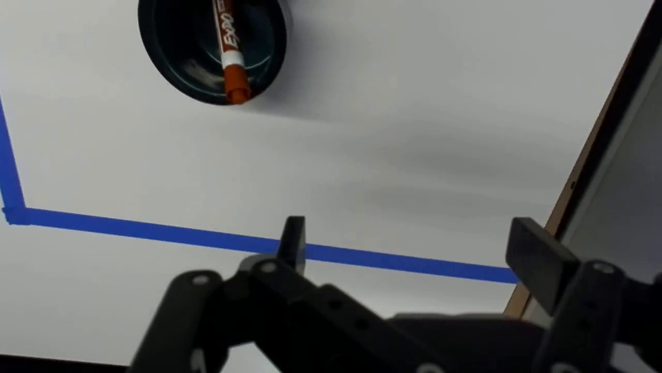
Q: Looking at this photo, what's the depth of point (99, 190) in millimetres? Digits only.
A: 431
Q: Checking: how far is point (17, 92) from my camera right now in millimetres? Digits only.
A: 378
Q: Work out which of point (311, 195) and point (535, 33) is closer to the camera.
A: point (535, 33)
Q: How far away does point (144, 126) sit from the point where this was shot in millimetres? Digits only.
A: 395
Q: what is distance of point (2, 60) to the camera
Give it in millimetres. Digits only.
A: 364
Q: Give me the range from the camera to point (310, 200). Give it in millimetres. Digits only.
A: 440
Q: Taking depth into account, what's the distance between point (17, 92) and point (311, 195) in millimetres? Digits only.
A: 312
